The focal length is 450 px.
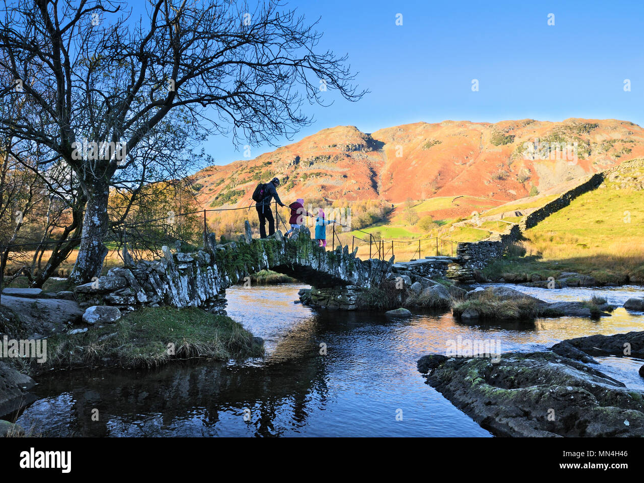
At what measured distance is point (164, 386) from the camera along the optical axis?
9.14 m

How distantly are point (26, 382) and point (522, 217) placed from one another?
45.8 metres

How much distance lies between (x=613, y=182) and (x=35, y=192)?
60.4 meters

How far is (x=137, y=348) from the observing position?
10360 mm

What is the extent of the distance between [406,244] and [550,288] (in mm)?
28078

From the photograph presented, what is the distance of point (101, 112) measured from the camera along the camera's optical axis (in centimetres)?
1090

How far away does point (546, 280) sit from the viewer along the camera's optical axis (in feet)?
92.3

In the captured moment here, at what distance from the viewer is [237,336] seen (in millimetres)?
12134

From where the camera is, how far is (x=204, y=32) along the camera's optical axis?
465 inches

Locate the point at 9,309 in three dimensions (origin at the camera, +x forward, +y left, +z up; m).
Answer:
(9.55, 6.62, -1.45)

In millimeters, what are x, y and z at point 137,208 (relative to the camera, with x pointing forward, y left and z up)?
(18828, 7731, 1395)

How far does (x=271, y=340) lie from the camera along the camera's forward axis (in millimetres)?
14170

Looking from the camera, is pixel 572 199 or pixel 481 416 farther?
pixel 572 199

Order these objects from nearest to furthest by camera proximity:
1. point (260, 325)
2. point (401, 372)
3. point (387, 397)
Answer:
point (387, 397)
point (401, 372)
point (260, 325)

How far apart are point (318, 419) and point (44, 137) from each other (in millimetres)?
8792

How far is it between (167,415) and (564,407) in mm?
6409

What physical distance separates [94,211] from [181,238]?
12.7 feet

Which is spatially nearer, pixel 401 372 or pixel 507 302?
pixel 401 372

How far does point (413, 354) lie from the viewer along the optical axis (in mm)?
12529

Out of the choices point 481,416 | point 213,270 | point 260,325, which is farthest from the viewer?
point 260,325

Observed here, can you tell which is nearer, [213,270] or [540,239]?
[213,270]

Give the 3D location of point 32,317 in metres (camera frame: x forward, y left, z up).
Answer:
(9.92, 6.36, -1.67)
